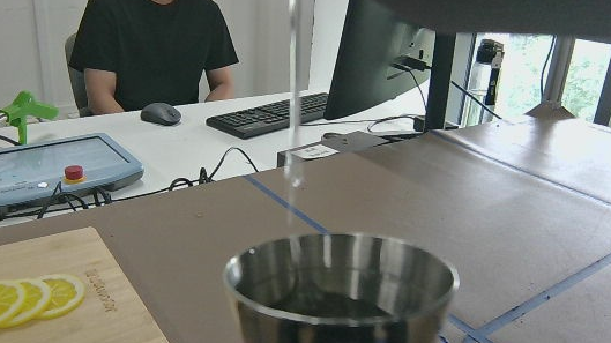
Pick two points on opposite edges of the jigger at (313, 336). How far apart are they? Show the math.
Real size ~ 6.6 cm
Endpoints: (241, 336), (438, 336)
Apparent size = 438 - 241 = 197 px
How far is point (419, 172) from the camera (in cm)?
81.8
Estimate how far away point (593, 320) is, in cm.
50.0
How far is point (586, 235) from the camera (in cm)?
66.1
